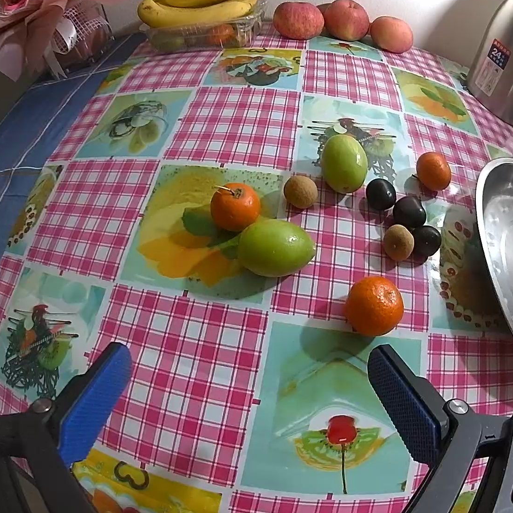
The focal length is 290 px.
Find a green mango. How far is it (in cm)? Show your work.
Pixel: (274, 247)
Edge pixels: (239, 241), (313, 256)
Span in pixels = √((313 − 239)² + (256 − 241)²) = 76 px
Actual span ≈ 5.0 cm
Depth = focal length × actual span / span in pixels = 290 × 5.0 / 76 = 19.1 cm
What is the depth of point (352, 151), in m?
0.20
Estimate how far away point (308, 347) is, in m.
0.18
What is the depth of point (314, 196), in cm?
20.9
